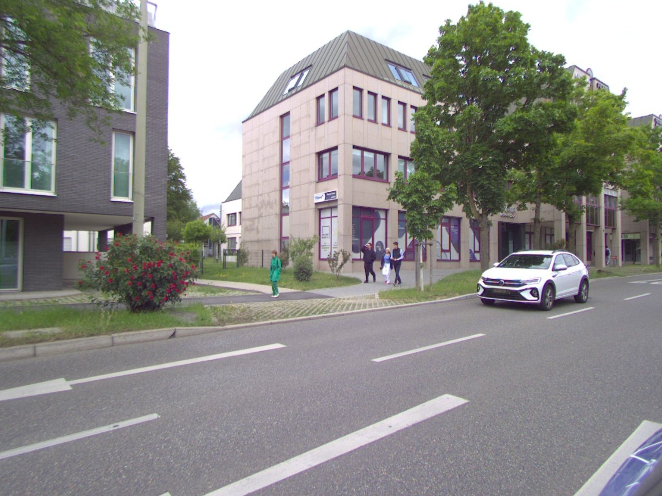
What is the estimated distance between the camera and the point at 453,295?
13.3 m

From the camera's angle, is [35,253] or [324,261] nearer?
[35,253]

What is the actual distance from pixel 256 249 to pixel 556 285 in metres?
22.4

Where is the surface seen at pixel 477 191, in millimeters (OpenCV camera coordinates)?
(6298, -2369, 18976)

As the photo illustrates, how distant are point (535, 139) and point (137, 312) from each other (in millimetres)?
15621

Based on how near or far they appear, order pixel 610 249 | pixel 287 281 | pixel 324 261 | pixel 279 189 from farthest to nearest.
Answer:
pixel 610 249, pixel 279 189, pixel 324 261, pixel 287 281

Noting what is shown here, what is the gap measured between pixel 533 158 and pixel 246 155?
20102 millimetres

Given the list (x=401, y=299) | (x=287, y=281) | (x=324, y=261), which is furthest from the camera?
(x=324, y=261)

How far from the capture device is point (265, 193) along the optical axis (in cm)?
3016

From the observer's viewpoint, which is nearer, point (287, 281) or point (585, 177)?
point (287, 281)

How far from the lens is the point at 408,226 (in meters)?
15.4

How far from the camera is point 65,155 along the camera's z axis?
14895mm

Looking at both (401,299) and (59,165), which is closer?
(401,299)

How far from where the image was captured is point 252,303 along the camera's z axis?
39.4 feet

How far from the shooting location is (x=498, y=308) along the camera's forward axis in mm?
11246

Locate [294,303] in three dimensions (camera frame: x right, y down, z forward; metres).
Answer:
(-1.04, 1.49, 11.99)

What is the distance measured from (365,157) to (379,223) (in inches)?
183

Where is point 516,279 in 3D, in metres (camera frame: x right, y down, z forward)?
(4.78, 0.80, 11.52)

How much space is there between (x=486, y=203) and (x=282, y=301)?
10.5 meters

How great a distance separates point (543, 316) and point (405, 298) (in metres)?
3.97

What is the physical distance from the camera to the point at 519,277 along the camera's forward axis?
11341 mm

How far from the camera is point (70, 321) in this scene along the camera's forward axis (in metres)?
6.73

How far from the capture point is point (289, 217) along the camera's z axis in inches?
1085
